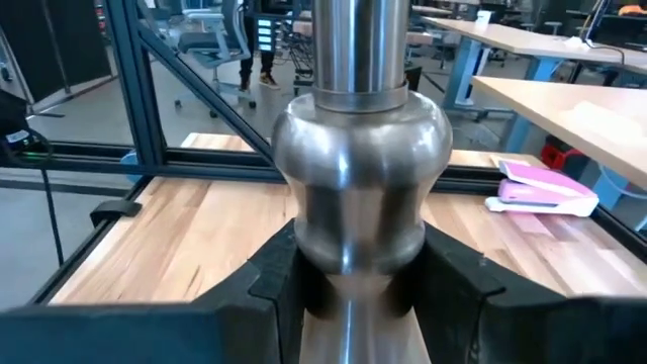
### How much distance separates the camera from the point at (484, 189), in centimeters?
About 56.7cm

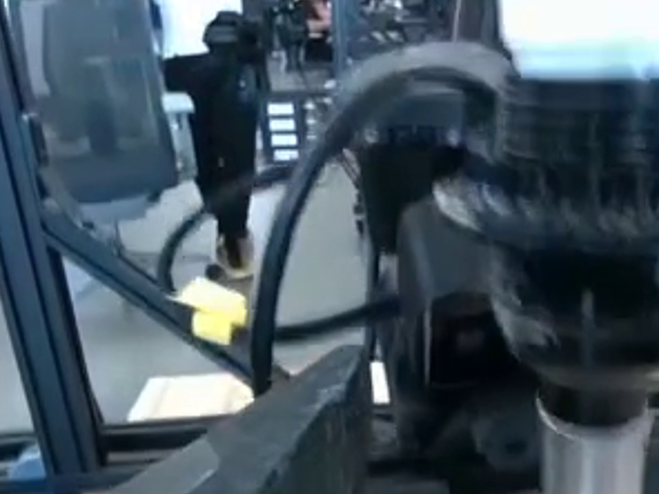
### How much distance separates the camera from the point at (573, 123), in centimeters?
About 10.4cm

